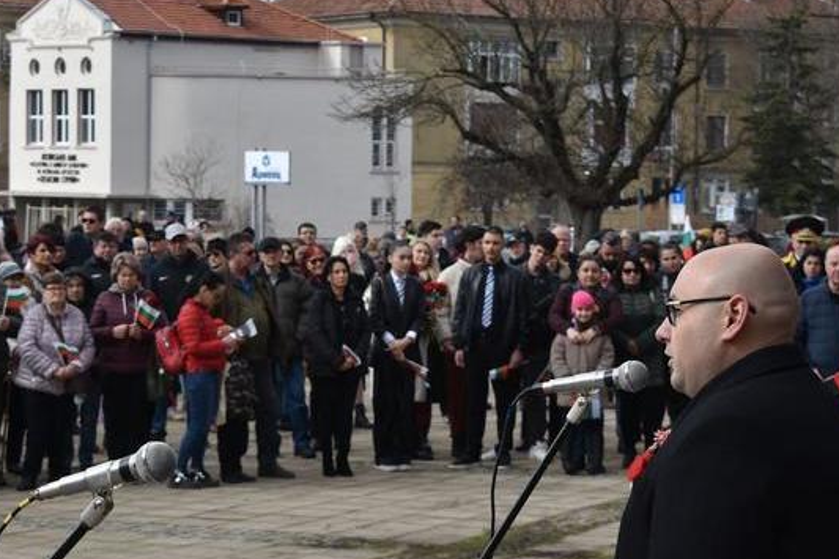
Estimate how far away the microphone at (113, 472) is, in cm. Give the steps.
Edge pixels: (32, 491), (176, 467)
Real size across the view ≈ 31.4 cm
Size in the image = sqrt((176 - 32)^2 + (491 - 467)^2) = 146 px
Focal length ≈ 2280 px
Distance from the camera = focal length * real size / size in the image = 2280 * 31.4 / 146 = 490.4 cm
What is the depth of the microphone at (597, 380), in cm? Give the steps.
Edge pixels: (530, 389), (647, 384)
Real size across the view ≈ 30.8 cm
Size in the image = sqrt((647 - 530)^2 + (389 - 384)^2) = 117 px
Distance from the camera = focal length * real size / size in the image = 2280 * 30.8 / 117 = 600.2 cm
